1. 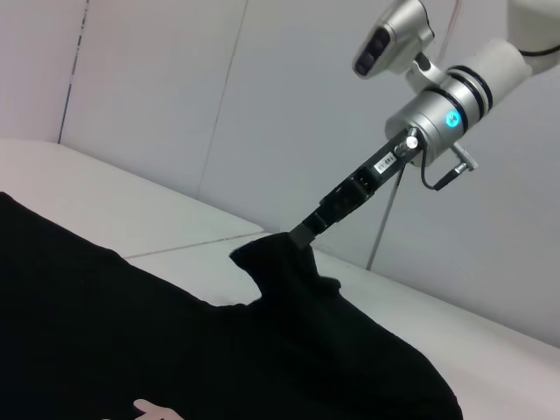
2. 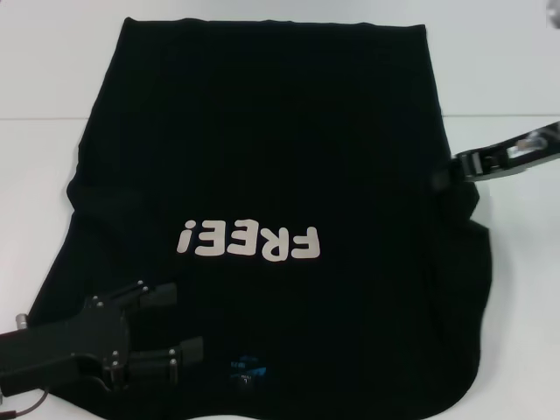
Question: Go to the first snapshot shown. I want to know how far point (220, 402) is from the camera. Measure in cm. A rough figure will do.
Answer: Approximately 39 cm.

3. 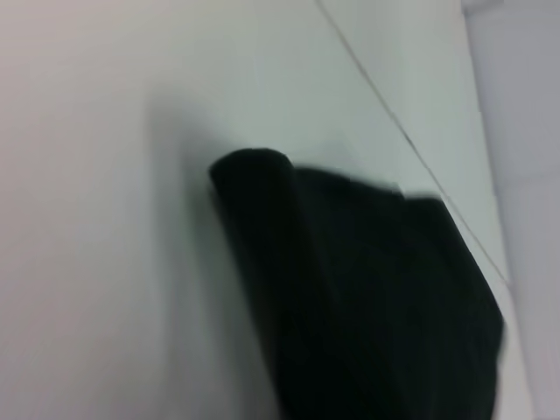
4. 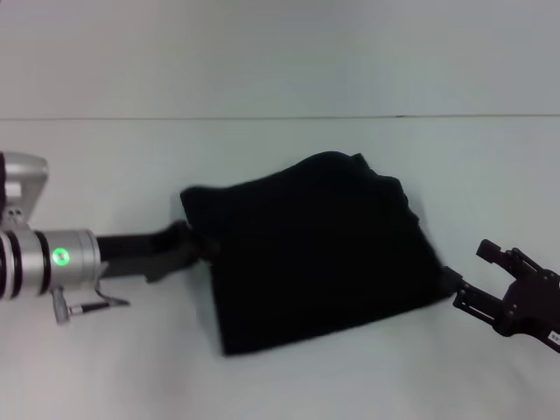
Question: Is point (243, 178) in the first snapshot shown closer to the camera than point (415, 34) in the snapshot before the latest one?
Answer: No.

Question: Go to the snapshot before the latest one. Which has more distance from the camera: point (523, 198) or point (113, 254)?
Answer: Point (523, 198).

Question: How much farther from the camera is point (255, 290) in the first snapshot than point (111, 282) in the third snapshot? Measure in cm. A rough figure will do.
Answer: 50 cm.

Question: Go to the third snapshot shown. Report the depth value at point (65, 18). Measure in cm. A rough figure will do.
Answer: Approximately 16 cm.

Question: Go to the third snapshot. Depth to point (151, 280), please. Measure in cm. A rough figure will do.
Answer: Approximately 17 cm.

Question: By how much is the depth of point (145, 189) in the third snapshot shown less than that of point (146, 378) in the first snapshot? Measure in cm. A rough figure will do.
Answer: 22 cm.

